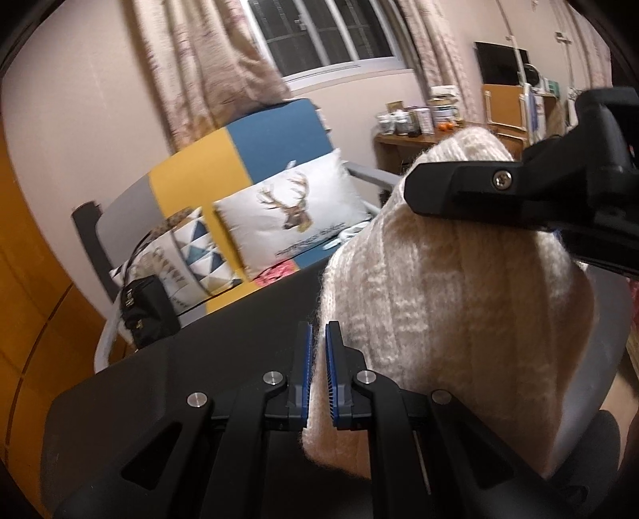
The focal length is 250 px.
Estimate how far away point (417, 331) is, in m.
0.085
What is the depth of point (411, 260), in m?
0.089
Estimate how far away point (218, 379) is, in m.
0.366
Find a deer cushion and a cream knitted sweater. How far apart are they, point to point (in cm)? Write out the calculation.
Deer cushion: pixel (291, 211), depth ~ 83.8 cm
Cream knitted sweater: pixel (480, 312), depth ~ 6.4 cm
Difference in the image plane ~ 24.5 cm
Depth difference = 83.8 - 6.4 = 77.4 cm
Distance = sqrt(difference in the image plane**2 + depth difference**2) = sqrt(24.5**2 + 77.4**2) = 81.2 cm
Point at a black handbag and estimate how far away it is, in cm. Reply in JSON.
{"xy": [149, 317], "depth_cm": 72.0}
